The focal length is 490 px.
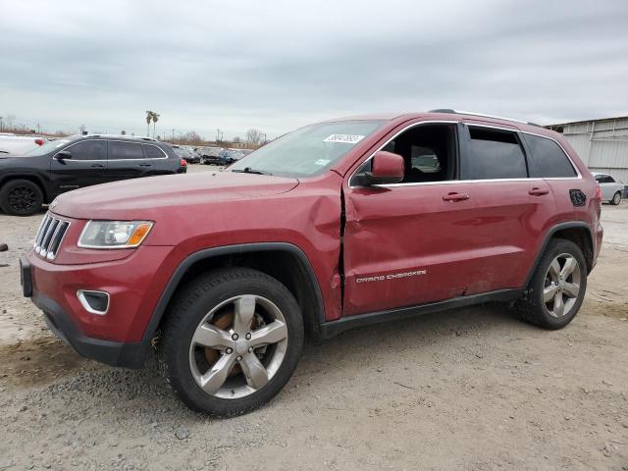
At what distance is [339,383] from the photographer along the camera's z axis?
3.23 meters

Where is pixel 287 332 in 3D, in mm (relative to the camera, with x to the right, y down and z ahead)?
(-157, 562, 2828)

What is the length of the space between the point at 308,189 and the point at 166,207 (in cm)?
84

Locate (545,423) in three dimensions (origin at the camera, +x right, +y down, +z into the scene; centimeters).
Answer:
(134, 109, 282)

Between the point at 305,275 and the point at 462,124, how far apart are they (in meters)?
1.82

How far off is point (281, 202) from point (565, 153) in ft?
10.2

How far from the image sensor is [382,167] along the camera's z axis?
2.91 m

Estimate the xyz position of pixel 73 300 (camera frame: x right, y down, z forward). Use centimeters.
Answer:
(-120, 33, 243)

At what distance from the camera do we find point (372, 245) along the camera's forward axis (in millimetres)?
3076

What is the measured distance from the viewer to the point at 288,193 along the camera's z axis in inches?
112

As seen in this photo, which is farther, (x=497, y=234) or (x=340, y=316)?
(x=497, y=234)

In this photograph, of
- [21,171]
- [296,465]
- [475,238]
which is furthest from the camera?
[21,171]

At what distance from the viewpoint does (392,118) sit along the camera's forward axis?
11.3 feet

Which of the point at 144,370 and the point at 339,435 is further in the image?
the point at 144,370

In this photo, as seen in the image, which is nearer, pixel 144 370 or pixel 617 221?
pixel 144 370

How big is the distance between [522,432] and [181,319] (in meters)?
1.98

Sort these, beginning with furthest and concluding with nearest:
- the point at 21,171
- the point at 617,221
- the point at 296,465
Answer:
the point at 617,221 → the point at 21,171 → the point at 296,465

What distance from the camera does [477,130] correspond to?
3.83m

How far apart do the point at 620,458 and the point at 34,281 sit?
10.7 feet

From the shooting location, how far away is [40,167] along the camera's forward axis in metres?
9.48

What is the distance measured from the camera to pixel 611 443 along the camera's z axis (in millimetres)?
2650

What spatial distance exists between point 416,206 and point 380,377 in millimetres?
1191

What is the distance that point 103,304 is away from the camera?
240 cm
